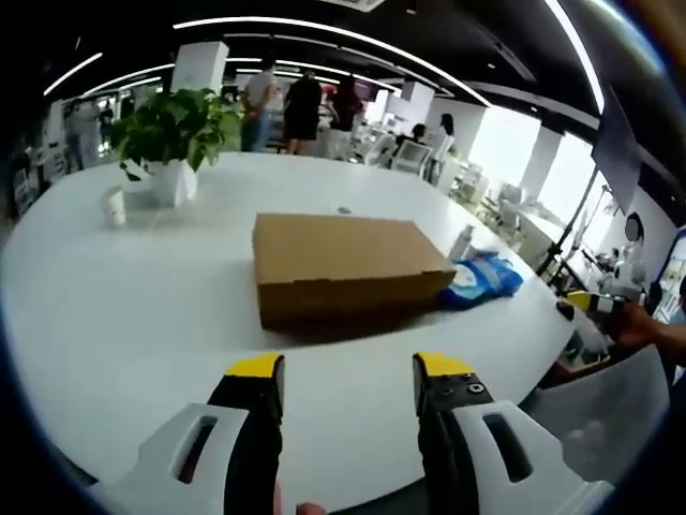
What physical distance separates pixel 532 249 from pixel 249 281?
102.62 inches

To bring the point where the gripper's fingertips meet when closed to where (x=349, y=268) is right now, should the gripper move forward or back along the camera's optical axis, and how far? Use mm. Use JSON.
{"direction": "forward", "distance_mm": 156}

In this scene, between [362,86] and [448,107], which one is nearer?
[362,86]

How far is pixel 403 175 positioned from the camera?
3.971 ft

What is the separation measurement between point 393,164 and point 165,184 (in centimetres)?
294.3

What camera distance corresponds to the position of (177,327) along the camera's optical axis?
0.23 meters

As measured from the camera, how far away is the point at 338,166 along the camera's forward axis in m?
1.00

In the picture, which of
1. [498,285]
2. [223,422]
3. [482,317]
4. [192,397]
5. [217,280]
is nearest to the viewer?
[223,422]

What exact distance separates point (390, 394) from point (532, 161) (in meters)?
5.46

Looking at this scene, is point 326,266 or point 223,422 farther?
point 326,266

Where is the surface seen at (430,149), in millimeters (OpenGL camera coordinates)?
(1113, 1485, -2792)

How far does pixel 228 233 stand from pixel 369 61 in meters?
6.47

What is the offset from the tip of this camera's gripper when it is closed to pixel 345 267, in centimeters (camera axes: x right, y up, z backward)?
(-0.4, 3.6, -15.6)

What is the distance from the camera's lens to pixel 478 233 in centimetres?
78.9

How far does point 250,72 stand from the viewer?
422.8 centimetres

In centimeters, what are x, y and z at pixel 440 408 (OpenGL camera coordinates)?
(3.2, -5.4, -6.2)

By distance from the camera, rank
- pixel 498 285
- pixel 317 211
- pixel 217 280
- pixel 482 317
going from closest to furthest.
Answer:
pixel 217 280, pixel 482 317, pixel 498 285, pixel 317 211

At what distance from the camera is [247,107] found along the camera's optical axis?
2040mm

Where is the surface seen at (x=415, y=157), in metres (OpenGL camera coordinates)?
(0.914, 1.396, -2.909)

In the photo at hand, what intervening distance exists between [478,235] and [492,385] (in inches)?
24.84

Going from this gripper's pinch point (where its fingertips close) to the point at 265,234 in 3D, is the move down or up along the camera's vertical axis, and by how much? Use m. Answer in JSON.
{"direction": "up", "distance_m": 0.080}

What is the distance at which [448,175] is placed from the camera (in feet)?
12.97

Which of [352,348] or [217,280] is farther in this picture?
[217,280]

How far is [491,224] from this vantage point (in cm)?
335.6

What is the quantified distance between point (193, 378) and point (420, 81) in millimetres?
7390

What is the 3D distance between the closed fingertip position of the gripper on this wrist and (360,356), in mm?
178

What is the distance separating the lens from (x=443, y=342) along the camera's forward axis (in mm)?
328
